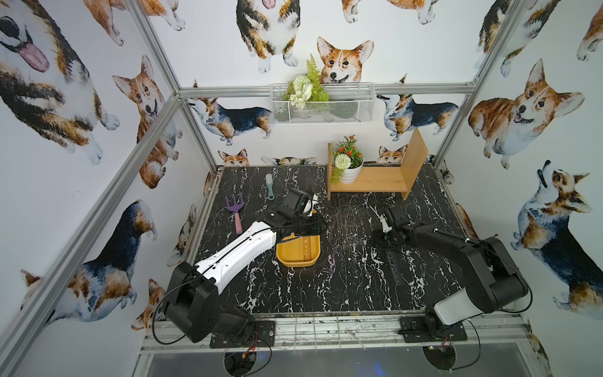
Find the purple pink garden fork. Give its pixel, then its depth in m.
(236, 206), 1.081 m
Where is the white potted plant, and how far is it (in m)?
(350, 174), 0.988 m
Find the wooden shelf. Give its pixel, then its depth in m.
(372, 179), 1.079 m
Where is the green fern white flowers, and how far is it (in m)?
(304, 89), 0.802 m
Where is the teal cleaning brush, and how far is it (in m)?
(269, 178), 1.179 m
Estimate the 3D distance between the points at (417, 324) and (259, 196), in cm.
80.3
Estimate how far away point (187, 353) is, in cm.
73.4
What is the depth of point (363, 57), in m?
0.874
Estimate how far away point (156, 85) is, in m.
0.832
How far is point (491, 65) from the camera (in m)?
0.867
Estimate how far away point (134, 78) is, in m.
0.728
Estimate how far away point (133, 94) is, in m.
0.723
